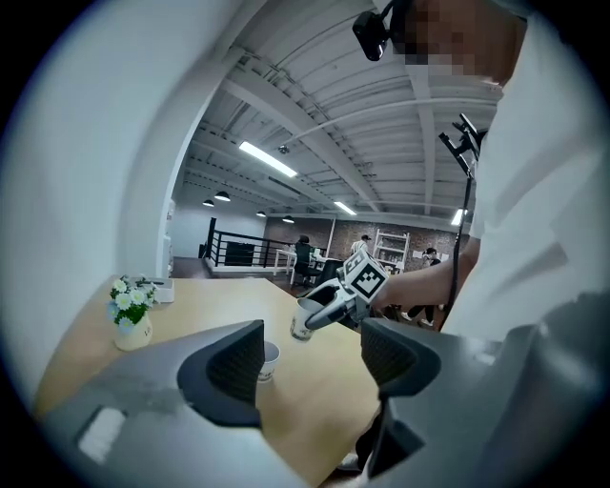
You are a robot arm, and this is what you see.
distance camera the standing cup at <269, 358>
[A] 0.3m
[B] 0.2m

A

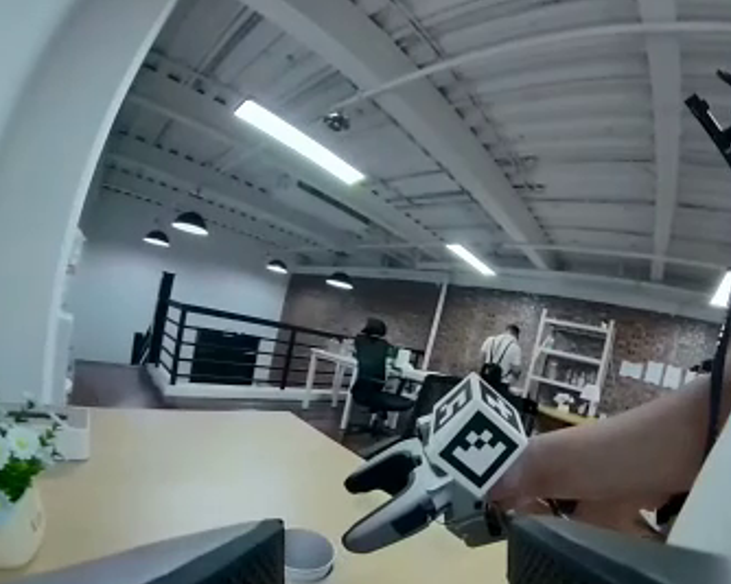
distance camera the point at <473, 134>
[A] 2.7m
[B] 1.7m
[C] 4.3m
[D] 1.0m

A

